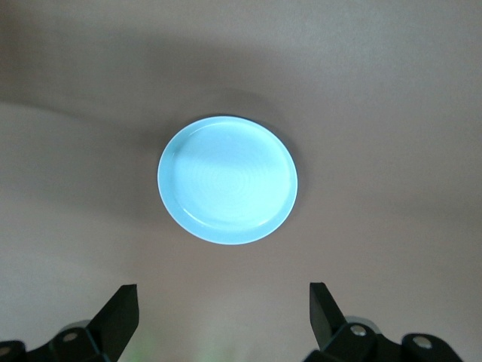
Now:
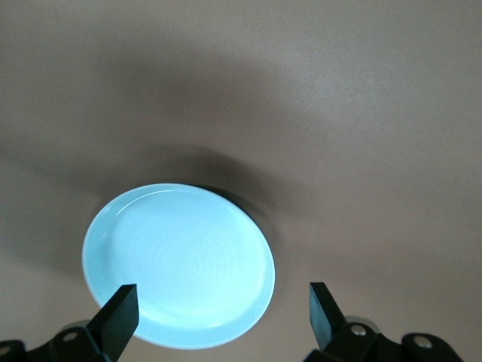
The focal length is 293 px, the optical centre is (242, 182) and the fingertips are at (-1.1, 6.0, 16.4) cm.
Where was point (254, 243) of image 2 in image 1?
[280, 158]
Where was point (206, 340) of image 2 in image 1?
[249, 237]
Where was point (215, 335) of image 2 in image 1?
[256, 233]
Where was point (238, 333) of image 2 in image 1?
[272, 229]
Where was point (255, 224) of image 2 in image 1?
[279, 140]
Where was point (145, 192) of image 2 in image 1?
[195, 128]
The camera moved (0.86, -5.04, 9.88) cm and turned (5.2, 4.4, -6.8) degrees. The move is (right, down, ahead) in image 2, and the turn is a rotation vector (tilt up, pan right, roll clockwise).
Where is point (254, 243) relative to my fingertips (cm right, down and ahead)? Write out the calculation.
In image 1: (280, 158)
Lens distortion: small
With the camera's turn undone = (280, 158) rotated by (-5.2, -4.4, 6.8) degrees = (258, 188)
Parallax in y = 188 - 243 = -55 px
Pixels from centre = 188 - 182 = 6 px
Depth = (focal length * move down - pixels from centre * move ahead) / parallax = (293 * (-5.04) - 6 * 9.88) / (-55) = (-1476.72 - 59.28) / (-55) = -1536 / (-55) = 27.9 cm
Right of the camera = (x - centre x) * depth / focal length = (254 - 242) * 27.9 / 293 = 1.1 cm
Down from the camera = (y - centre y) * depth / focal length = (243 - 182) * 27.9 / 293 = 5.8 cm
Offset = (right, down, depth) - fingertips = (1.1, 5.8, 27.9) - (-1.1, 6.0, 16.4) = (2.2, -0.2, 11.5) cm
Between the fingers? no
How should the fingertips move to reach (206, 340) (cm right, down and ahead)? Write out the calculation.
In image 1: (249, 237)
Lens distortion: small
With the camera's turn undone = (249, 237) rotated by (-5.2, -4.4, 6.8) degrees = (218, 264)
Parallax in y = 264 - 340 = -76 px
Pixels from centre = 264 - 182 = 82 px
Depth = (focal length * move down - pixels from centre * move ahead) / parallax = (293 * (-5.04) - 82 * 9.88) / (-76) = (-1476.72 - 810.16) / (-76) = -2286.88 / (-76) = 30.1 cm
Right of the camera ≈ -3.8 cm
Down from the camera ≈ 16.4 cm
Offset = (right, down, depth) - fingertips = (-3.8, 16.4, 30.1) - (-1.1, 6.0, 16.4) = (-2.7, 10.4, 13.7) cm
Between the fingers? no
